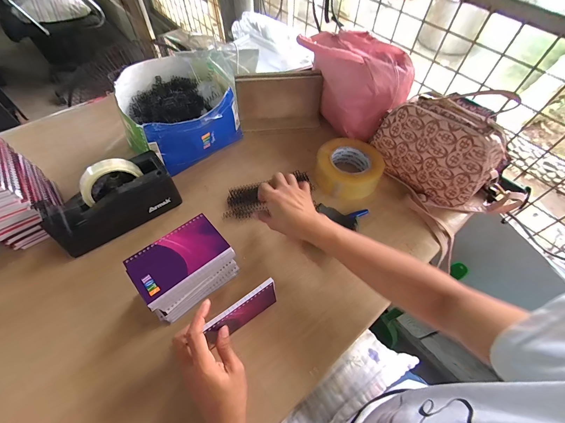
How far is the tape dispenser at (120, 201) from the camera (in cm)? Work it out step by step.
Opposite edges: (50, 236), (169, 173)
True size ≈ 22.9 cm
Size in the image = √((169 - 50)² + (236 - 173)²) = 135 px
Focal length ≈ 270 px
Depth = focal length · true size / size in the image = 270 · 22.9 / 135 = 45.8 cm
